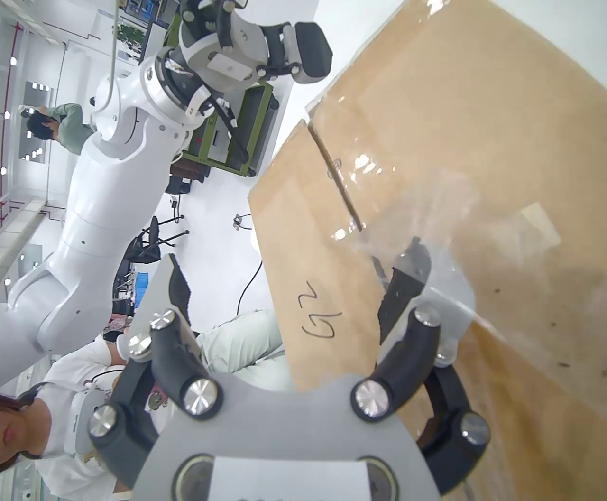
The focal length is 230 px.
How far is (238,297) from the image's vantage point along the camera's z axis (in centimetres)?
175.3

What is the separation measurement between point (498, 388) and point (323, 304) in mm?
106

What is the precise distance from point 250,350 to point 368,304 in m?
0.702

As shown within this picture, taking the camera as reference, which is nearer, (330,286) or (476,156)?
(476,156)

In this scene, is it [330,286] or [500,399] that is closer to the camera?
[500,399]

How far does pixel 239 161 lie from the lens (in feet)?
5.559

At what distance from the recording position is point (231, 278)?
1890 millimetres

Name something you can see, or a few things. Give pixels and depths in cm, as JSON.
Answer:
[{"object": "box", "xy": [450, 142], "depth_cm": 11.0}]

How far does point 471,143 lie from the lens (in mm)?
103

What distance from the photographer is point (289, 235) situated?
20.9 centimetres

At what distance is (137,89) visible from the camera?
0.221 m

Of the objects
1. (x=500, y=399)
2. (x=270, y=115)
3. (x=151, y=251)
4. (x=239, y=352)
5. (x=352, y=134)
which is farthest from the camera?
(x=151, y=251)

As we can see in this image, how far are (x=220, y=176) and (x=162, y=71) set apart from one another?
7.348 feet

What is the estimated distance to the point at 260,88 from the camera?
5.041 feet

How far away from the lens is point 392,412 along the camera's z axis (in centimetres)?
5.4

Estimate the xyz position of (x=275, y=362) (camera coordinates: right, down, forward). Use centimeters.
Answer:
(-5.3, 37.8, 69.1)

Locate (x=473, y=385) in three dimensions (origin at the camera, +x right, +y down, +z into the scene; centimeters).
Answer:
(8.4, 6.7, 9.6)

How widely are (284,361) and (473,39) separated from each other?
75.6 centimetres
